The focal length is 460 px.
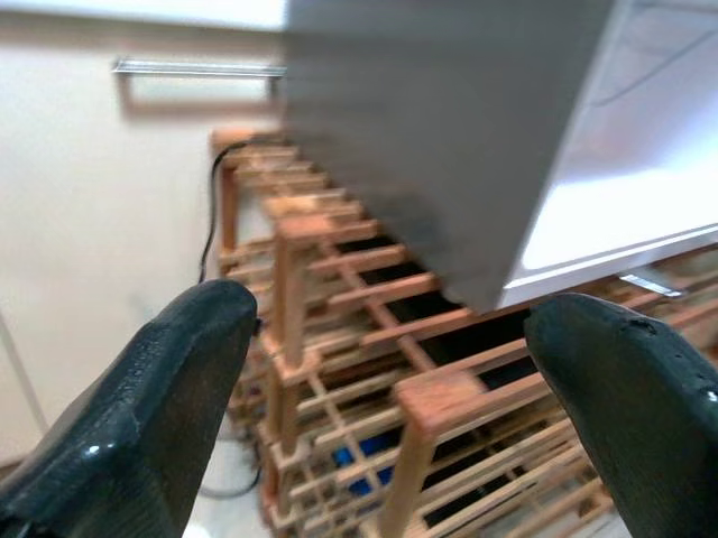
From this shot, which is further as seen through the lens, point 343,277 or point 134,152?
point 134,152

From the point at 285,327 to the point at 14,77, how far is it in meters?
0.382

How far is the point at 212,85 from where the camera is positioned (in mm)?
561

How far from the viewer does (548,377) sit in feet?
0.329

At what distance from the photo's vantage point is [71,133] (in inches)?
20.32

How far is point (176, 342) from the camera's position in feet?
0.224

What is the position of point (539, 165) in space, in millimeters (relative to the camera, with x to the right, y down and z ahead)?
(109, -60, 272)

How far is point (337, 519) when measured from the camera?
58.7cm

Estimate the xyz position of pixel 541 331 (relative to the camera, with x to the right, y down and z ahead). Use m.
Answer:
(0.040, 0.015, 0.099)

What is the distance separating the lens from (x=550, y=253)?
36.3 centimetres

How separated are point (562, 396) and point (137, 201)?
2.006 ft

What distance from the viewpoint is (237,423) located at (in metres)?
0.864

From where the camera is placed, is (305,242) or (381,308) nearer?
(381,308)

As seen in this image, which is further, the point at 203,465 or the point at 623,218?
the point at 623,218

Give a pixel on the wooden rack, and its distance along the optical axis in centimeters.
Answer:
(336, 269), 38.0 centimeters

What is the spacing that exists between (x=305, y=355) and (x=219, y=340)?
440 mm

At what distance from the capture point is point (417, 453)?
0.282m

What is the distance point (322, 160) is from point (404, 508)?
0.365 metres
